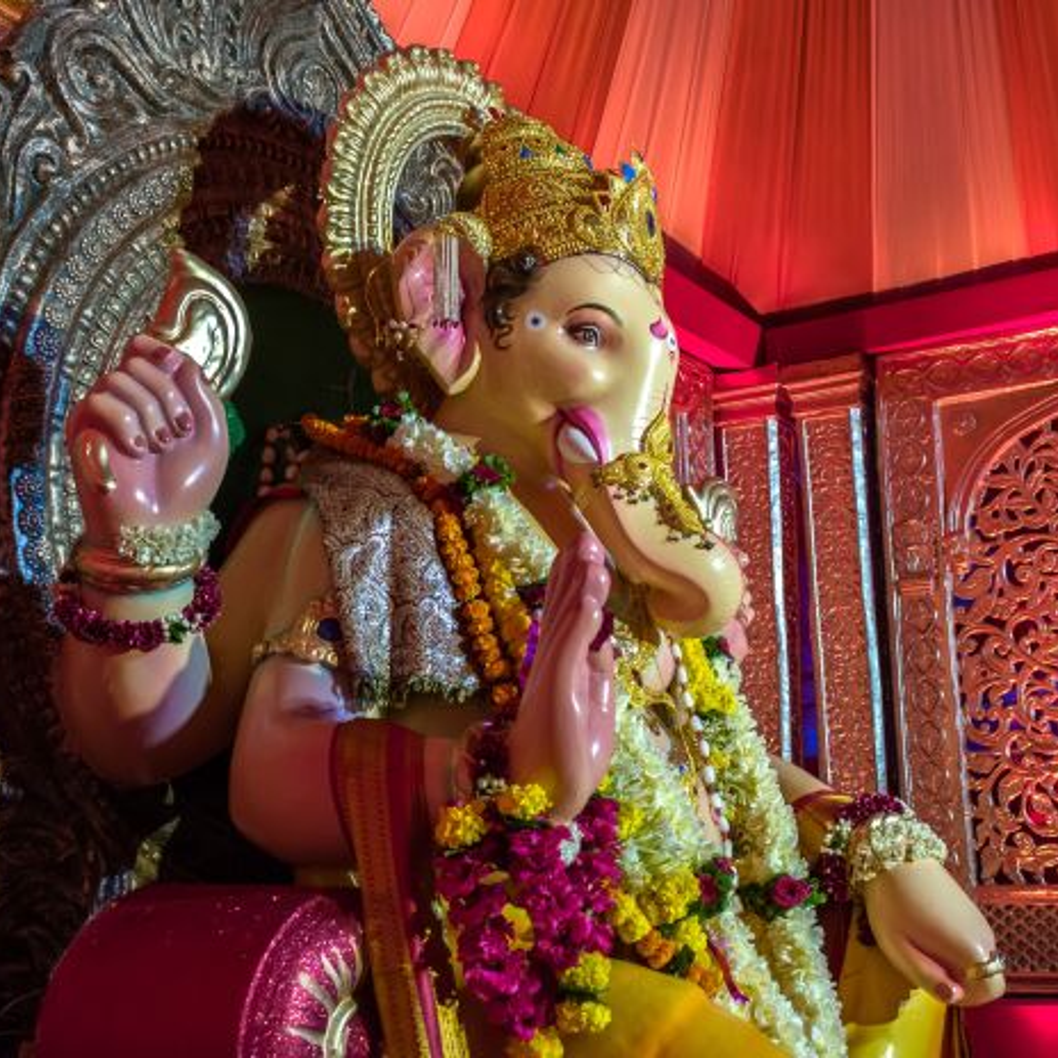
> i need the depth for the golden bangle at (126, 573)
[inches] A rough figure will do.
Somewhere near 105 in.
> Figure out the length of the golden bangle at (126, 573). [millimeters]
About 179 mm, I think.
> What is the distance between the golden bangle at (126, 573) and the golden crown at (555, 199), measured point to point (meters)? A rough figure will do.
Around 1.09 m.
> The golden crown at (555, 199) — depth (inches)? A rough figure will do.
About 127 in from the camera.
